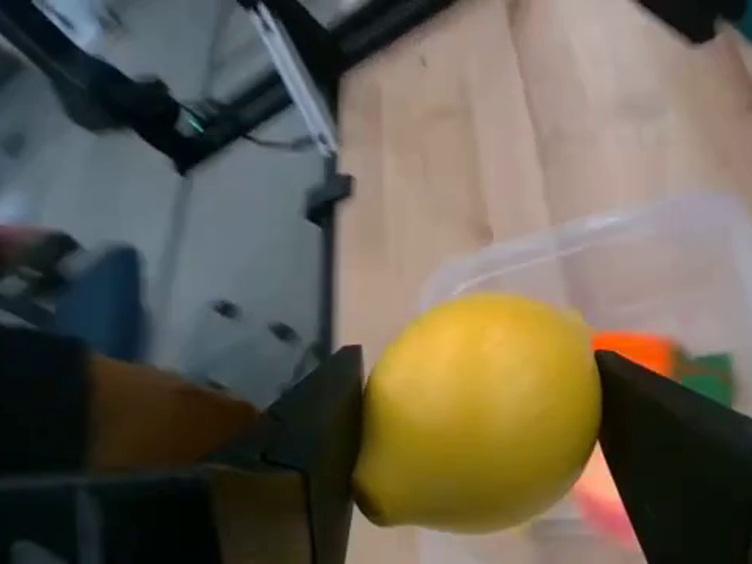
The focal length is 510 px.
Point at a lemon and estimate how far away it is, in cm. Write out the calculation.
Location: (481, 409)
Endpoints: (468, 531), (489, 295)
Apparent size = sqrt((489 - 468)^2 + (531 - 295)^2) = 237 px
Physical size: about 4.3 cm
Distance = focal length * physical size / apparent size = 510 * 4.3 / 237 = 9.3 cm
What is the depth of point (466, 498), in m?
0.086
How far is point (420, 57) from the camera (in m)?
0.498
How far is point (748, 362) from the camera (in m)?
0.253
